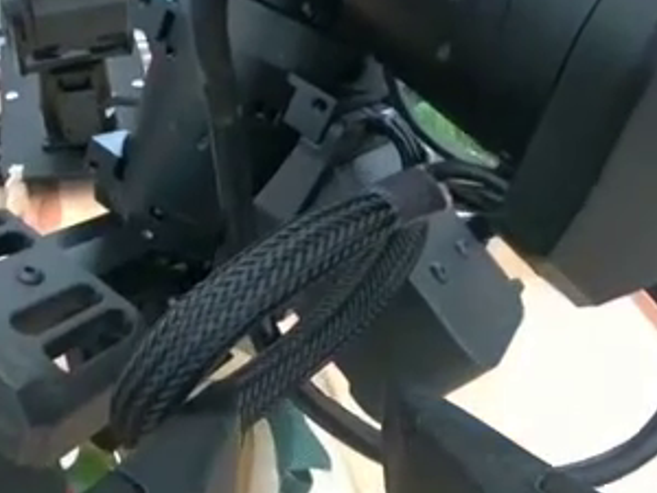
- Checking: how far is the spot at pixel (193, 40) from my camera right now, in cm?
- around 14.0 cm
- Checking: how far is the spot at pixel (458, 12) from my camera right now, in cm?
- around 11.4 cm
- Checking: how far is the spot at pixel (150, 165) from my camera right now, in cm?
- around 16.6 cm
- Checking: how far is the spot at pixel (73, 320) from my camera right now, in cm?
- around 12.4 cm
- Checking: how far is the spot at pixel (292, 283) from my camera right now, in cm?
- around 9.9 cm
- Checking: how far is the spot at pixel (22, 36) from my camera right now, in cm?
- around 44.5 cm
